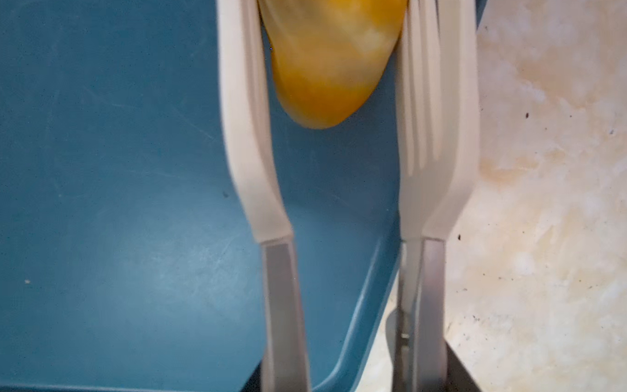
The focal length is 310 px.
What depth does the camera see the point at x=70, y=293 at? Round it.
The depth is 6 inches.
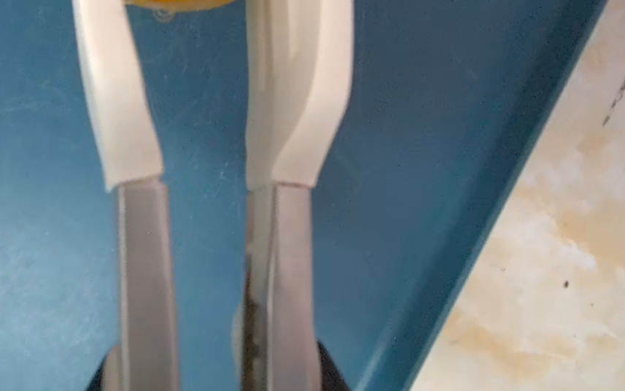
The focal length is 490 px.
What depth does the camera see the point at x=90, y=17 at? Round it.
The depth is 2 inches.
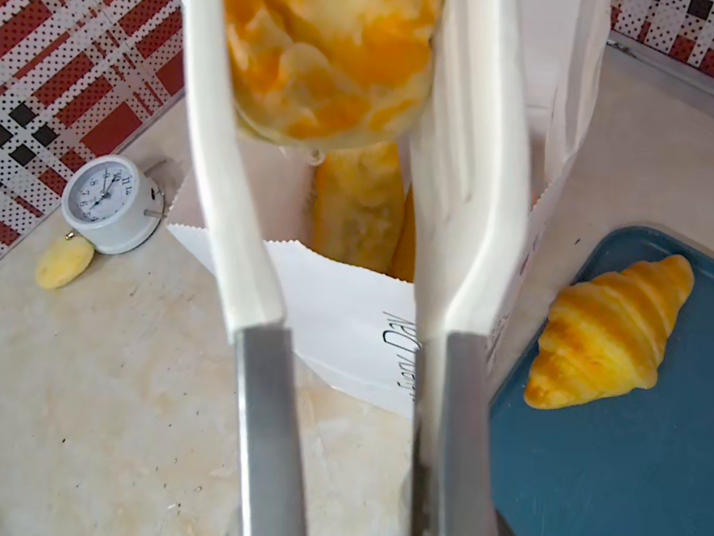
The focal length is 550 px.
What depth does the camera see the point at x=169, y=335 at? Round it.
The depth is 20 inches.
